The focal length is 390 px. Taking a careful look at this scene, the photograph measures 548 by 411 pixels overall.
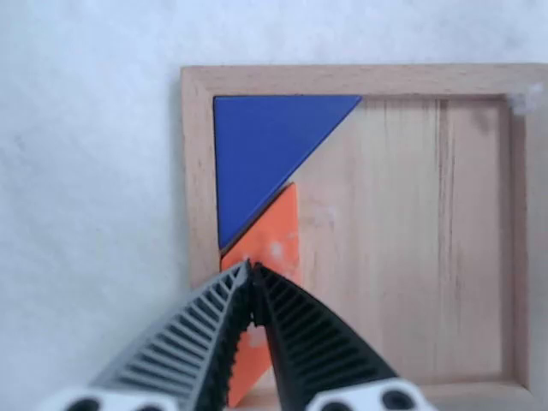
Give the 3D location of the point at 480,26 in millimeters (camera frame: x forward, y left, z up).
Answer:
(120, -66, 53)

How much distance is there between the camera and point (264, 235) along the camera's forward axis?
0.392 ft

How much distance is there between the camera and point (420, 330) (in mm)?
127

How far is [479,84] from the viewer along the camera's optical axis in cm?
11.8

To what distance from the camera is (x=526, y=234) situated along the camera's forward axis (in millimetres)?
124

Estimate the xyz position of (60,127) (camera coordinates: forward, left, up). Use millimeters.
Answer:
(119, 62, 22)

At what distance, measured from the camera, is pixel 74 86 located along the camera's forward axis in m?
0.118

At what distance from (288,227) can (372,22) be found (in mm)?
68

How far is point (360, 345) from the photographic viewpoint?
0.090 m

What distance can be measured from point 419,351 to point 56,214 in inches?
4.86

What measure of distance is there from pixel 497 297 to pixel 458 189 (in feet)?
0.125

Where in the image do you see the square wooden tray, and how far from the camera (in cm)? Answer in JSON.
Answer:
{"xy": [198, 171], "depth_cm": 11.6}

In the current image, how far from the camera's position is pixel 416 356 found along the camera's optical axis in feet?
0.420

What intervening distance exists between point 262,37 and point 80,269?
9.1 cm

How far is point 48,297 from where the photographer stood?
0.124 m

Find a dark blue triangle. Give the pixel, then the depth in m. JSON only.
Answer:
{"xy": [266, 145], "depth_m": 0.115}
